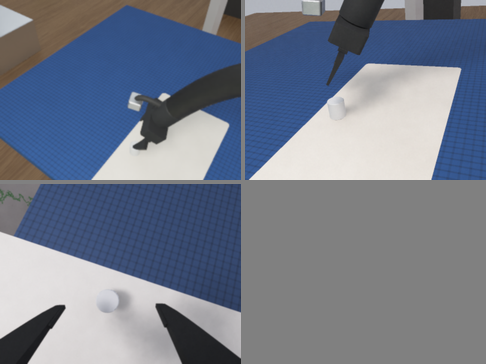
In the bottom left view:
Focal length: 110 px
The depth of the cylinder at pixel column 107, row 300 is 6 inches.
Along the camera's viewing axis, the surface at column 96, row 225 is 8 inches out.
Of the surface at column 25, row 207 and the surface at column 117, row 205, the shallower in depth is the surface at column 117, row 205.
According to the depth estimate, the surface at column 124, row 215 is 8 inches from the camera.
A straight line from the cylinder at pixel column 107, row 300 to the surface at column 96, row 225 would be 5 inches long.
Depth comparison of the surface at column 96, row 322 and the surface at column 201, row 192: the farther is the surface at column 201, row 192.
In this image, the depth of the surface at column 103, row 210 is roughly 8 inches.
